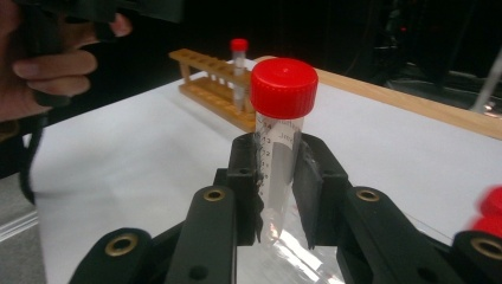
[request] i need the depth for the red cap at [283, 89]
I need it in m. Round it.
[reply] 0.06 m
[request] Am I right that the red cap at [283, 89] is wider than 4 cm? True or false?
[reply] False
